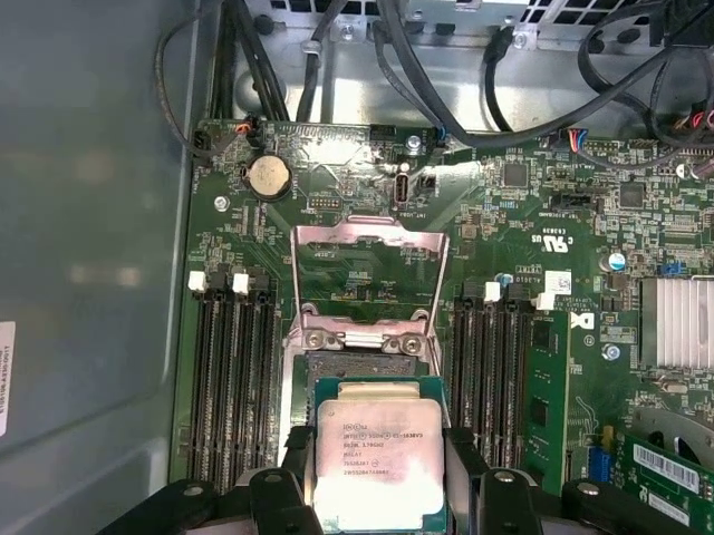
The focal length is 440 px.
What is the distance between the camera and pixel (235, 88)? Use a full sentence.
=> The photo places pixel (235, 88) at a depth of 242 mm.
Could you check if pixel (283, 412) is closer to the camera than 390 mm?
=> Yes.
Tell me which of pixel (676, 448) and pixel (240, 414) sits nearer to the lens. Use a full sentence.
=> In the comparison between pixel (676, 448) and pixel (240, 414), the closer to the camera is pixel (676, 448).
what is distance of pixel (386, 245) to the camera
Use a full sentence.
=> The scene depth at pixel (386, 245) is 219 mm.
